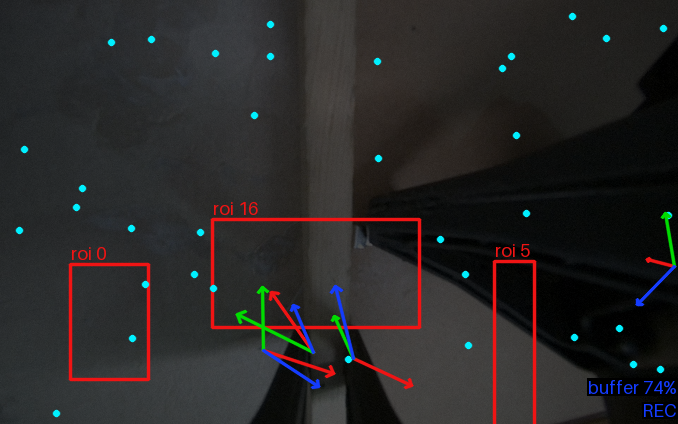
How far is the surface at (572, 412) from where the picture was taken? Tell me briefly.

5.8 inches from the camera.

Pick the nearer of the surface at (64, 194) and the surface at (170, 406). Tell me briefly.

That would be the surface at (64, 194).

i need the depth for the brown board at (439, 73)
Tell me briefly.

The depth is 3.5 inches.

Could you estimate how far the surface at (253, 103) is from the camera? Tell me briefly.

3.2 inches from the camera.

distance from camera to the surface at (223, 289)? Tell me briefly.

The camera is 3.7 inches from the surface at (223, 289).

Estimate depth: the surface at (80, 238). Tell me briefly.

3.2 inches or so.

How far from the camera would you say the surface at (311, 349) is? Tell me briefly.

3.3 inches or so.

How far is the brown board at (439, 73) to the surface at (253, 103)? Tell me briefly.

My estimate is 2.7 inches.

